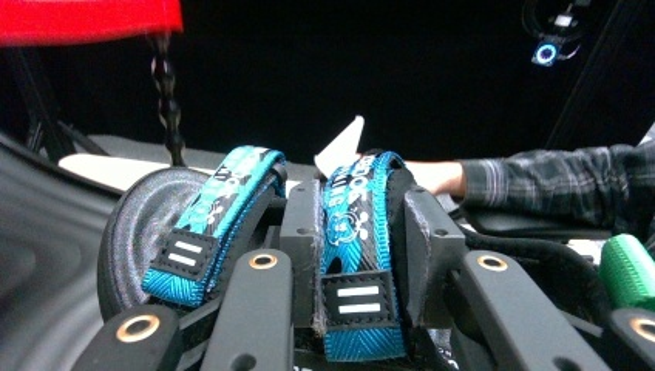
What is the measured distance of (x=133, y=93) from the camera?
1351mm

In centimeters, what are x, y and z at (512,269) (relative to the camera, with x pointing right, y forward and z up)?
(3.8, 6.8, -1.7)

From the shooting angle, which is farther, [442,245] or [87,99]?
[87,99]

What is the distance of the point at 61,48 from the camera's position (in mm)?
1261

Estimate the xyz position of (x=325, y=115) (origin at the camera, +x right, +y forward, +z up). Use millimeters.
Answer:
(-11, 1408, 296)

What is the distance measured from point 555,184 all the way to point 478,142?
107.2cm

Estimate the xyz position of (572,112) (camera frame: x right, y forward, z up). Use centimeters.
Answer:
(90.3, 122.7, 27.2)

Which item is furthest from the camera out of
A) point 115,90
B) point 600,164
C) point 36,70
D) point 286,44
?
point 115,90

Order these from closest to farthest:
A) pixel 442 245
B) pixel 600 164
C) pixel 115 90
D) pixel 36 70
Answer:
pixel 442 245, pixel 600 164, pixel 36 70, pixel 115 90

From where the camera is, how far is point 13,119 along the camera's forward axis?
1175 mm

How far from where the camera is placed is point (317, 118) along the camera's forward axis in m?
1.419

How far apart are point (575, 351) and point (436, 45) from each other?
4.437 ft

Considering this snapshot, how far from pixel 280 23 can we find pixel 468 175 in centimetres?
100.9

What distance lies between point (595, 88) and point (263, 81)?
1.217 meters

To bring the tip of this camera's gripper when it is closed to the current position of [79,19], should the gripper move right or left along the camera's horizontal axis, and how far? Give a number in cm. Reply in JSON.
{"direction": "left", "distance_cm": 11.4}

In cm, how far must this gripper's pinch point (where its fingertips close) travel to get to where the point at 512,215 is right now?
44.4

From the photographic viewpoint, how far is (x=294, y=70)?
4.283 feet

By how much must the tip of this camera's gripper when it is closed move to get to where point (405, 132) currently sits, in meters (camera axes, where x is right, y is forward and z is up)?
(0.324, 1.327, 0.238)

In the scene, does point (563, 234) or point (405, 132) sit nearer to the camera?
point (563, 234)

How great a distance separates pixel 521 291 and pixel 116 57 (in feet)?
5.117

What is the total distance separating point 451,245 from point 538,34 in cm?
137.8

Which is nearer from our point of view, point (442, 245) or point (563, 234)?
point (442, 245)

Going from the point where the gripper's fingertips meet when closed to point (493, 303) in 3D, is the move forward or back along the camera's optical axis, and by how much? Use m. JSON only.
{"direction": "back", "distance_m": 0.055}

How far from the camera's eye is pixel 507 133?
142.1 cm

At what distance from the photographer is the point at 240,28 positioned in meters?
1.226

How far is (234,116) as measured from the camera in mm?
1432

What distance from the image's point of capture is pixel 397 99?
135.7 centimetres
